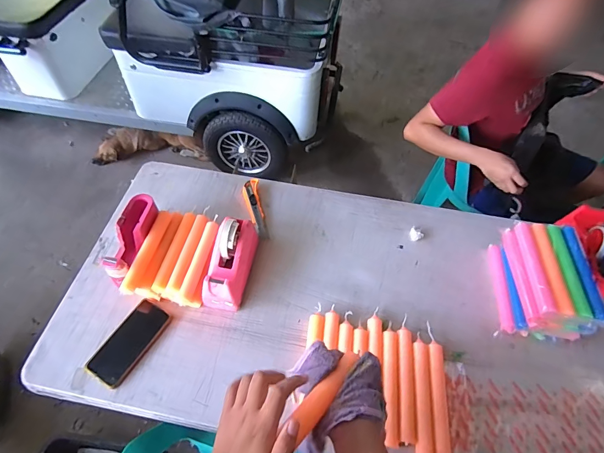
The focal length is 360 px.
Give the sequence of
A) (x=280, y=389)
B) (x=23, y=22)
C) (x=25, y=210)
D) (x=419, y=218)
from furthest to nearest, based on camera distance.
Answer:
(x=25, y=210)
(x=23, y=22)
(x=419, y=218)
(x=280, y=389)

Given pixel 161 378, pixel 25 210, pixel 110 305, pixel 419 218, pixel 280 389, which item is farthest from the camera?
pixel 25 210

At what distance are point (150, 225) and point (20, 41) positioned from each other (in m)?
1.425

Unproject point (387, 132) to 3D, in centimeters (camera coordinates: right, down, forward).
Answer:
(49.2, -54.7, 212.4)

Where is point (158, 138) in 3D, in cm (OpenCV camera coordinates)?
(-79.0, -48.1, 195.2)

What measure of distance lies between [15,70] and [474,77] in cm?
202.5

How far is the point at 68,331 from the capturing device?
695 mm

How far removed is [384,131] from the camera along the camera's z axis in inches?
83.83

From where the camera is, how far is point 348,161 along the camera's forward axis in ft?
6.553

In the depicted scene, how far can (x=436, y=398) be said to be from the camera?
654 millimetres

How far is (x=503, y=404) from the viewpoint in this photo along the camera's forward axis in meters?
0.667

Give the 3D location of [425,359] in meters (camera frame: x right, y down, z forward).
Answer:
(0.231, 0.250, 0.689)

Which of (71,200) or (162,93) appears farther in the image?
(71,200)

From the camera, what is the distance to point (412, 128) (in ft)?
3.799

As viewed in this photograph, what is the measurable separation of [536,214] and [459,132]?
44.2 centimetres

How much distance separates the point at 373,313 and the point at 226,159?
4.228 ft

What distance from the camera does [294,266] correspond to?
81.3 cm

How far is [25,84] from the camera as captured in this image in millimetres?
1767

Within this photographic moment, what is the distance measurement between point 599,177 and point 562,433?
1.094 metres

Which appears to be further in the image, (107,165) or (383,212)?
(107,165)

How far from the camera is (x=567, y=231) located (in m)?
0.740

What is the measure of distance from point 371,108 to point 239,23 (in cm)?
117.7

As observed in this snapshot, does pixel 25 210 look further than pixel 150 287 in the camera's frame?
Yes
